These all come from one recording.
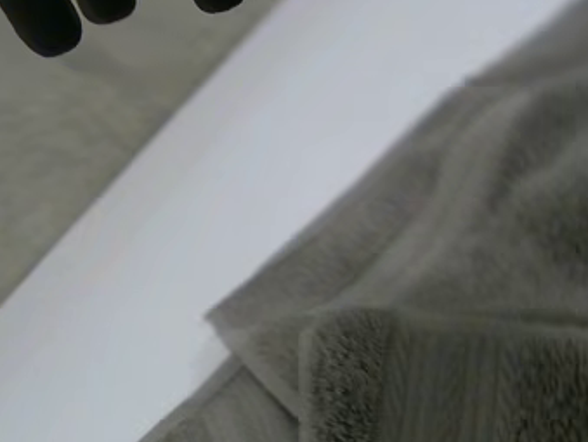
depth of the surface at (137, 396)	41.8 cm
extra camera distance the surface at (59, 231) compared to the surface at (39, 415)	23.1 cm
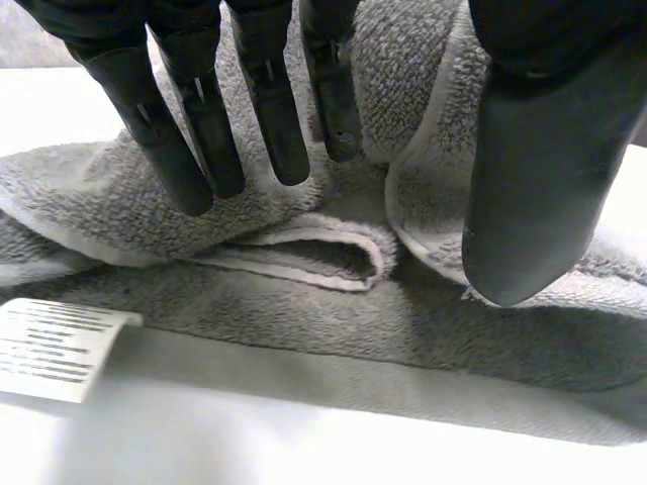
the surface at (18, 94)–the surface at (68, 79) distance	10.5 cm
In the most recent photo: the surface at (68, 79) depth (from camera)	56.1 cm
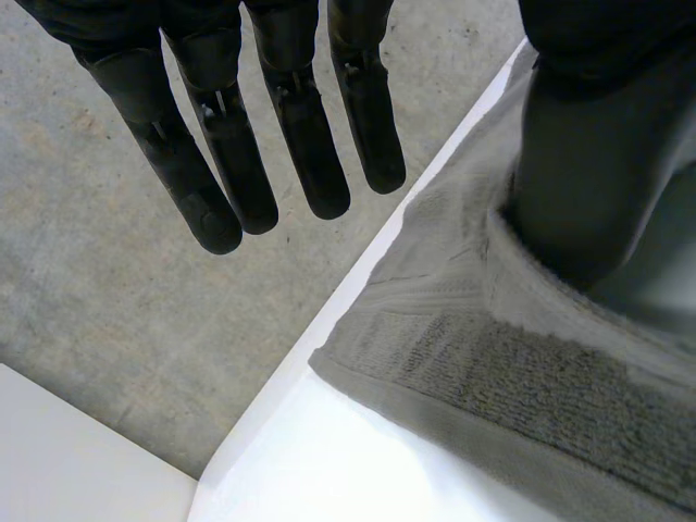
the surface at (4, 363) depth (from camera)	56.4 cm
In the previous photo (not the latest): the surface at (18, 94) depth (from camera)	47.3 cm
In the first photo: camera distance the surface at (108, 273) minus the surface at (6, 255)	-11.4 cm
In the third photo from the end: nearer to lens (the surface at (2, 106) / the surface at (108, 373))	the surface at (108, 373)
